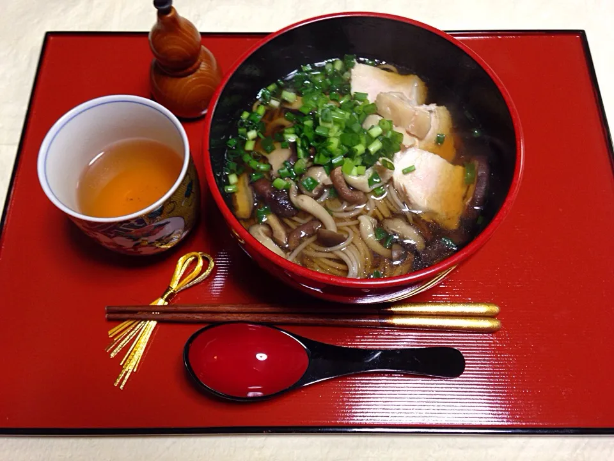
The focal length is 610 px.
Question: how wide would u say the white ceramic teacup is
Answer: 8.0 cm

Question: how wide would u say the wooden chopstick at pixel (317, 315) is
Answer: 0.9 cm

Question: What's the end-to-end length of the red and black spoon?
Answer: 15.1 cm

